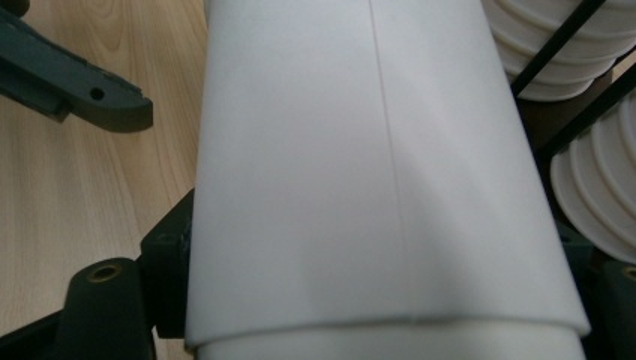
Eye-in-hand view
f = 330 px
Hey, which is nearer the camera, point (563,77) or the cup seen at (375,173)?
The cup seen at (375,173)
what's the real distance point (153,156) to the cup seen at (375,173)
0.166m
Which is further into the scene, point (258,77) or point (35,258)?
Point (35,258)
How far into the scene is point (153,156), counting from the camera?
0.188m
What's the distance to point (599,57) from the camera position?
0.154m
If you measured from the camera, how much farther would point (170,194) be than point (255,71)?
0.108m
